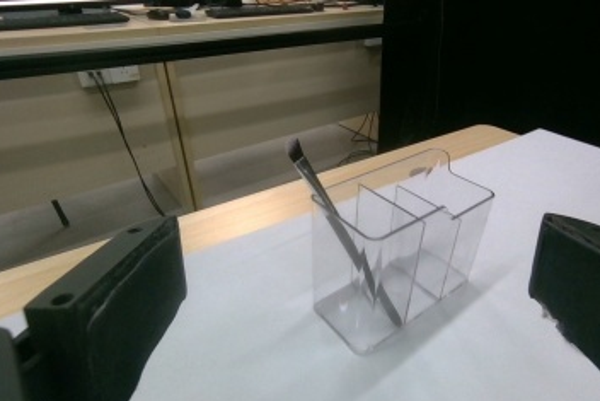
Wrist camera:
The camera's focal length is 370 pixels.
Query: A puck slides from the outlet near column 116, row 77 horizontally toward the left border of the image. Will it go over the image's central vertical line? Format: JSON
Result: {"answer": "no"}
Query: The organizer near column 392, row 249 would fall on which page of a book spread, left or right, if the image is printed as-is? Format: JSON
Result: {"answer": "right"}
